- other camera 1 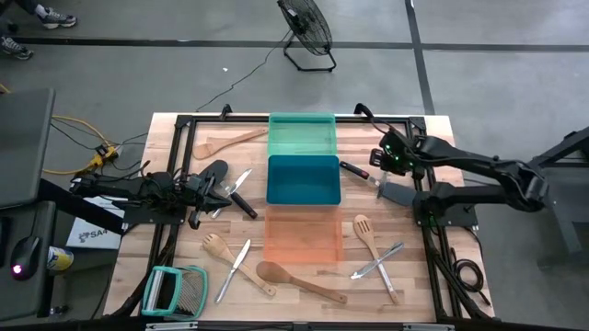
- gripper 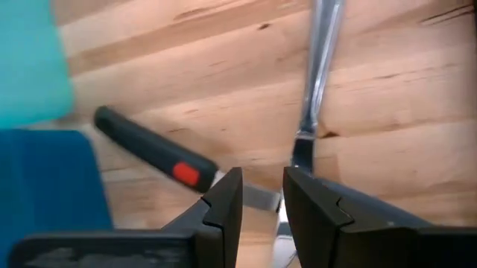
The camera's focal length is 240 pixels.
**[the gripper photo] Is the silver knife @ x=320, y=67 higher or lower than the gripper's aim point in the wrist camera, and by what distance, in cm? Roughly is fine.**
Up: 4 centimetres.

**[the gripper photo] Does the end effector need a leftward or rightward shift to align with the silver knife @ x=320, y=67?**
Right.

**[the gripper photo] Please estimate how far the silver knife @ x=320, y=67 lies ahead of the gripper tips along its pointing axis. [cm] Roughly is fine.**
Approx. 8 centimetres.

